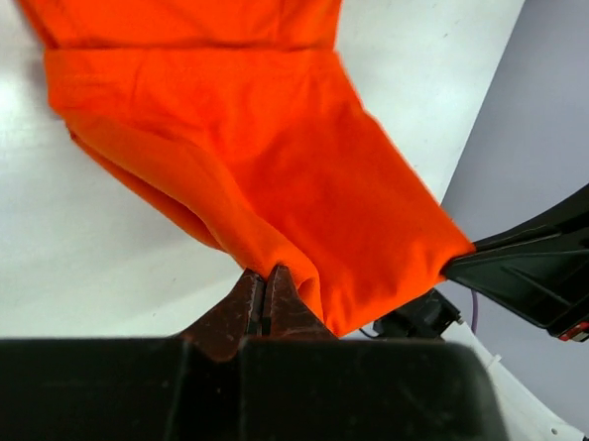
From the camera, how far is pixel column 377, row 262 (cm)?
Pixel column 377, row 262 appears at a camera distance of 23.1 centimeters.
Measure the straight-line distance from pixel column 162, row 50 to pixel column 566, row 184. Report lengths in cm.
The direct distance between pixel column 162, row 50 and pixel column 566, row 184 works out to 64.9 centimeters.
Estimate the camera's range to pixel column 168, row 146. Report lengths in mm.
The range from the camera to pixel column 168, row 146 is 194 millimeters.
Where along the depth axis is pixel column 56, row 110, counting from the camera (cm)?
The distance between the lens and pixel column 56, row 110 is 20.1 centimeters.
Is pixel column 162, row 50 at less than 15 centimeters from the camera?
no
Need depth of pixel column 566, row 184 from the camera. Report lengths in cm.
From where the picture was taken, pixel column 566, row 184 is about 62.5 centimeters away.
